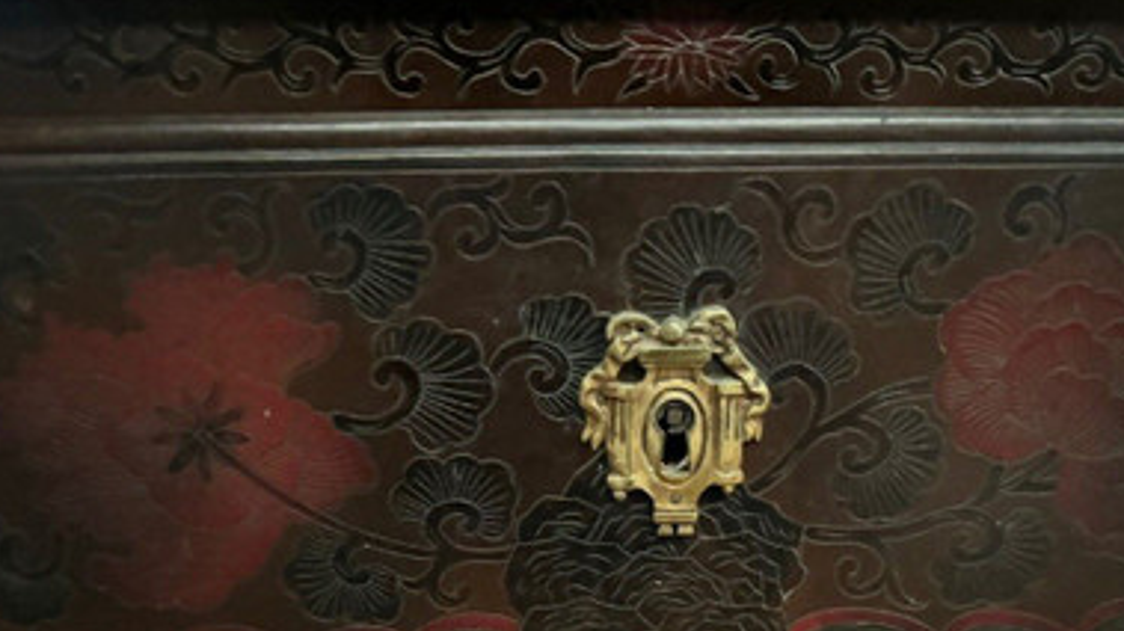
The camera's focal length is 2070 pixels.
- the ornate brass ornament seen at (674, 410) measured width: 6.0 centimetres
